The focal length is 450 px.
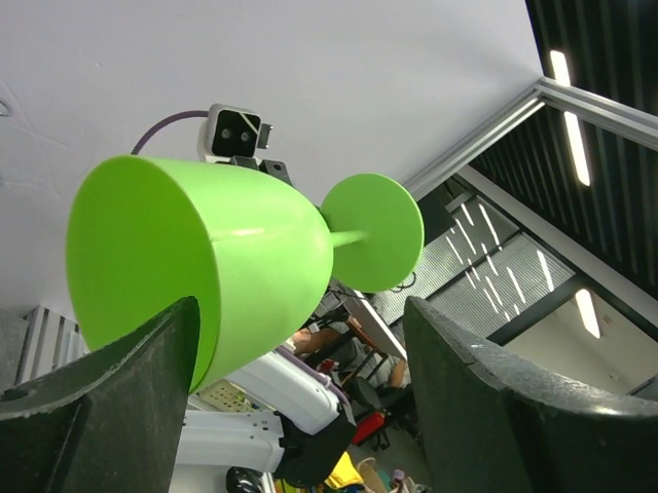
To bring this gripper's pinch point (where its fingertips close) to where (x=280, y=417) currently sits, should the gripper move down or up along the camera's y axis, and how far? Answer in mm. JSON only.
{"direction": "down", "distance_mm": 208}

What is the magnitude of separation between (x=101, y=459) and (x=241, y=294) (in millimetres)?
96

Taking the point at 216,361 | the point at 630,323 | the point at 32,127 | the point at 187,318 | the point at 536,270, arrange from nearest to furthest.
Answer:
the point at 187,318, the point at 216,361, the point at 32,127, the point at 630,323, the point at 536,270

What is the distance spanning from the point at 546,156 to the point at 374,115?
11.578 feet

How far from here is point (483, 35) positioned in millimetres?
737

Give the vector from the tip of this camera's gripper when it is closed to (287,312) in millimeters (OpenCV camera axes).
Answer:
(-10, 9, 41)

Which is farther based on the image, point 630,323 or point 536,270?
point 536,270

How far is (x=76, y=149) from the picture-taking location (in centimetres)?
60.6

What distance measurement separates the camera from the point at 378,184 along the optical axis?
0.262 m

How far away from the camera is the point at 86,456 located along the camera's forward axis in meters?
0.065

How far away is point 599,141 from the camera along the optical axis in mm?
3117

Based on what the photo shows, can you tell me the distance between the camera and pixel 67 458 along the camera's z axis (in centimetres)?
6.0

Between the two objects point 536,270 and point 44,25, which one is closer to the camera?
point 44,25

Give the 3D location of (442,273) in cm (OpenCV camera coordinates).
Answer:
(117.8, 28.4, 468.7)

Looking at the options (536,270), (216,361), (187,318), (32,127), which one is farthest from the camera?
(536,270)

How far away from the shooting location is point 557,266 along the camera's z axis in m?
4.196

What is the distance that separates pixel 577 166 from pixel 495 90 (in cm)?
316.3

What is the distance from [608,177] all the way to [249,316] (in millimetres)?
3760

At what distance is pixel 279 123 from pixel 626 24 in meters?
2.347

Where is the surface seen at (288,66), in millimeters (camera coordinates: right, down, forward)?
(-60, -265, 651)

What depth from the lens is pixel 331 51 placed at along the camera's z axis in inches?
26.04

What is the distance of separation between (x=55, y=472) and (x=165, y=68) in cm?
62.8

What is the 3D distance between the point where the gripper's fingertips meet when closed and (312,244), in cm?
6.1

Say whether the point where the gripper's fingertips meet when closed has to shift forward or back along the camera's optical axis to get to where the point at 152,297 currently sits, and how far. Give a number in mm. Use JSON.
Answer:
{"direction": "forward", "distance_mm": 29}

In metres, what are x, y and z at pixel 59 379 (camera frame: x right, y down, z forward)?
(-0.048, 0.024, 0.077)

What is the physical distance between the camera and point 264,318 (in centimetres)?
17.8
